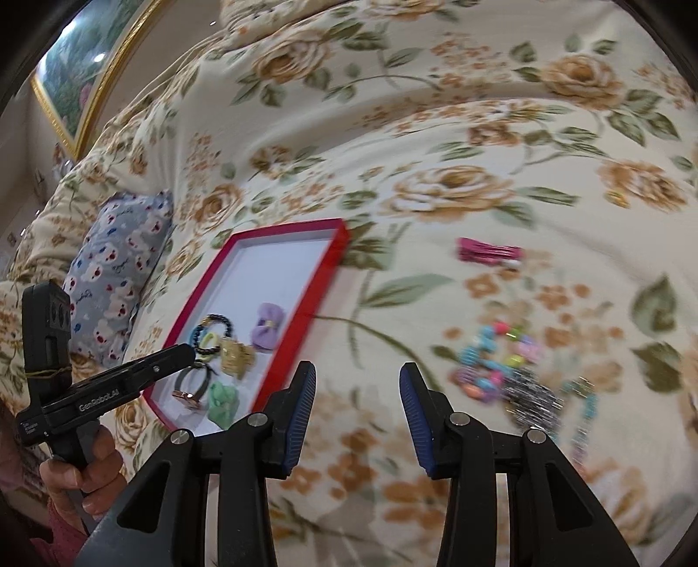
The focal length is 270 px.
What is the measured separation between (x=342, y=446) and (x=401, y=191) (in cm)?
28.8

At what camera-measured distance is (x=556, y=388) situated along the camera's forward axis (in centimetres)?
12.6

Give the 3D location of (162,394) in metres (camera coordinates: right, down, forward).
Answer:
(-0.263, 0.131, 0.284)

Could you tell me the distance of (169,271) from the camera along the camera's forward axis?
0.583 meters

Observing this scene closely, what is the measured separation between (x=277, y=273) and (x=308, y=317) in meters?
0.104

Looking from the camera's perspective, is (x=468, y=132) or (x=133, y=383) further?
(x=468, y=132)

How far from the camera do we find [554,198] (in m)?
0.207

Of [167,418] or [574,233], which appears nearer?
[574,233]

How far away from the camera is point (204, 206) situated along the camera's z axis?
581 millimetres

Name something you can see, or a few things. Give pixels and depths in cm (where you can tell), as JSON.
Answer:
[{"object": "blue patterned pillow", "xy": [118, 271]}, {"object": "pink clip", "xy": [489, 252], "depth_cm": 20.4}, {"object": "colourful bead bracelet", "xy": [493, 362]}]

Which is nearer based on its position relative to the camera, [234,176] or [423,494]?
[423,494]

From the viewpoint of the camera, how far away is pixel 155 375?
15.5 centimetres

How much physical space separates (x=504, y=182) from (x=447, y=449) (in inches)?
11.33

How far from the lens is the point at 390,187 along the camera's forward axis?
1.077 ft

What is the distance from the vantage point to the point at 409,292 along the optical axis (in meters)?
0.228

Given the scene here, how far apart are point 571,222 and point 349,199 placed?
11.05 inches

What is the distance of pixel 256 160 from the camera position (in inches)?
20.18

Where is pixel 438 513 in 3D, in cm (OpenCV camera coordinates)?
(4.7, 11.9, 10.9)
